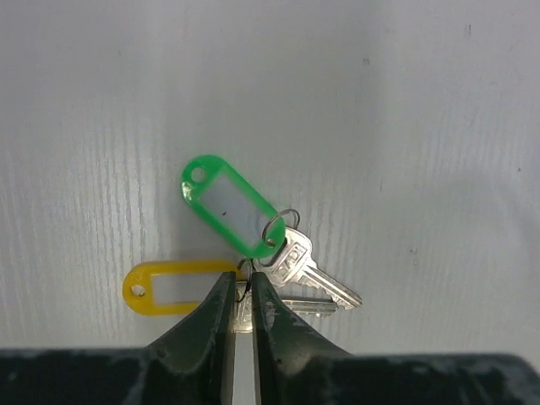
As the crow flies, the green tag at pixel 216,190 to the yellow-tagged key at pixel 140,286 is 4.9 centimeters.
From the image, the width of the green tag at pixel 216,190 is estimated at 2.2 centimeters.
The distance between the lens and the yellow-tagged key at pixel 140,286 is 15.2 centimeters.
